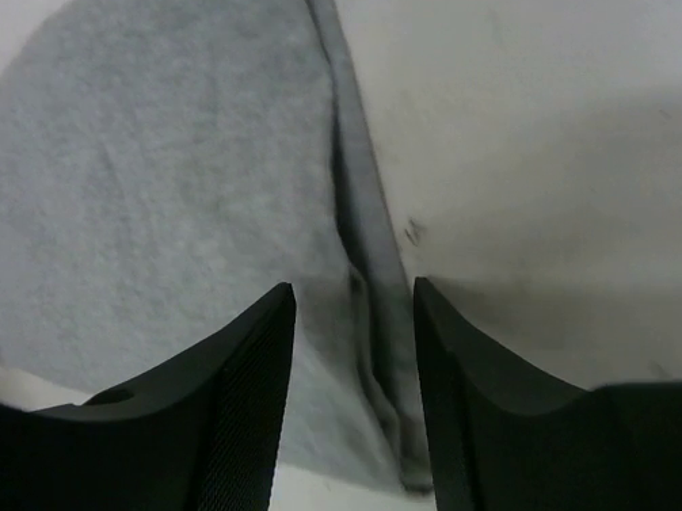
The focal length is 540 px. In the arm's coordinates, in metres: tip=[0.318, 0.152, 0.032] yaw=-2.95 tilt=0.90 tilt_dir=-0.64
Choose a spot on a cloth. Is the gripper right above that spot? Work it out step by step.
Cloth: at (134, 180)
Where the gripper would land: (383, 278)
Offset right in the picture ≈ -0.137 m
Offset up in the picture ≈ 0.016 m
Picture right, in the arm's axes = (cos(yaw), sin(yaw)) = (cos(-2.95), sin(-2.95)) = (-0.982, -0.190)
Picture up, in the arm's axes = (-sin(yaw), cos(yaw)) = (0.190, -0.982)
Move = offset right · picture right + offset up · picture up = -0.137 · (-0.982, -0.190) + 0.016 · (0.190, -0.982) = (0.138, 0.010) m
Goal = tip + move = (0.318, 0.152) + (0.138, 0.010) = (0.456, 0.162) m
Length of the move = √(0.138² + 0.010²) = 0.138 m
Lined up (within 0.02 m)? 0.138 ≥ 0.02, so no
